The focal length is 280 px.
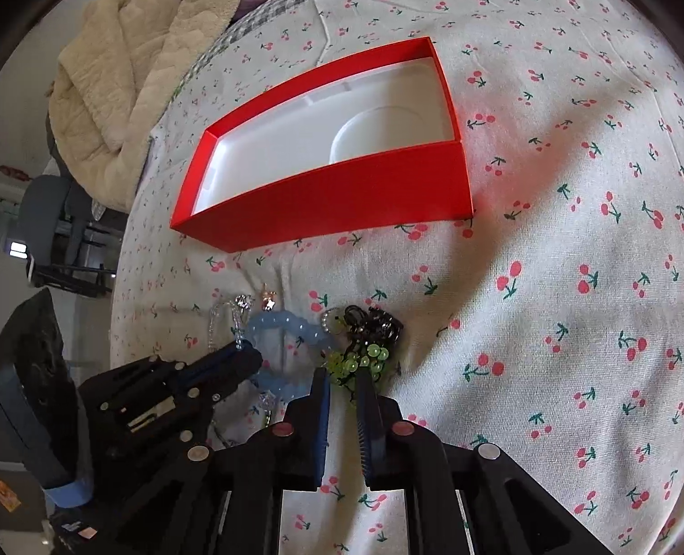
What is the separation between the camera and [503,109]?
5.04 inches

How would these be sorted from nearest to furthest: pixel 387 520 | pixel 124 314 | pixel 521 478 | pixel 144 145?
pixel 521 478, pixel 387 520, pixel 124 314, pixel 144 145

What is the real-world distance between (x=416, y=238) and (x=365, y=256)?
0.03 meters

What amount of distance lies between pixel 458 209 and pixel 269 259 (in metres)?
0.12

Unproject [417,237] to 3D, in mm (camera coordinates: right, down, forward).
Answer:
(38, -21, 136)

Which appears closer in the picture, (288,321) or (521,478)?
(521,478)

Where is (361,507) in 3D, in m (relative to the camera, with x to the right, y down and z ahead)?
(0.010, 0.116, 0.105)

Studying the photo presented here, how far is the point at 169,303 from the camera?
227mm

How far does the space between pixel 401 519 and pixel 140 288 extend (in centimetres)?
38.5

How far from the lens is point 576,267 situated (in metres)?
0.10

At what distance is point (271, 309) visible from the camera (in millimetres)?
177

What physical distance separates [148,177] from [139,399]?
0.47m

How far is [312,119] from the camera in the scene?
0.15 meters

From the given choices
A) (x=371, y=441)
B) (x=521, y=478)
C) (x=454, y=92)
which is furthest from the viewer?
(x=454, y=92)

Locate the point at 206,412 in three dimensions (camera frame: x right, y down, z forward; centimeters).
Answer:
(-7.0, 6.7, 11.7)

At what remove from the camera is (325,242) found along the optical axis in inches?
6.48

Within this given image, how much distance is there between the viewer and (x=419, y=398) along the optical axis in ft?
0.37

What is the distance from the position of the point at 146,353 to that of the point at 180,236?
0.15m

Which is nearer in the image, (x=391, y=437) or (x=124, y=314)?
(x=391, y=437)

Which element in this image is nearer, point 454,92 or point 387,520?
point 387,520

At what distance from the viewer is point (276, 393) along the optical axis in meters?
0.16

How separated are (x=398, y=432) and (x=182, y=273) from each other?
0.23 meters

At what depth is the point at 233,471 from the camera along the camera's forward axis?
0.189 ft
